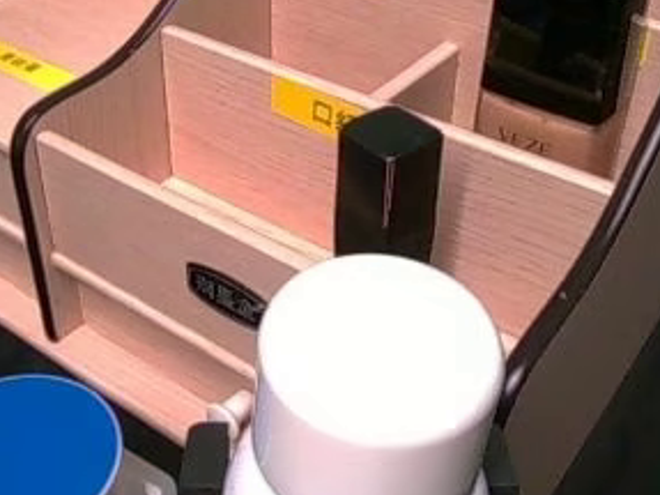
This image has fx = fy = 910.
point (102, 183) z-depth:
26.1 centimeters.
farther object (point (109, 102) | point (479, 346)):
Point (109, 102).
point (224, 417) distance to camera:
27.4 centimeters.
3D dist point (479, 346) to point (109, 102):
19.8 centimeters.
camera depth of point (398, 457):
11.7 centimeters.
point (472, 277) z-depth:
27.1 centimeters.
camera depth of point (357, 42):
32.8 centimeters.
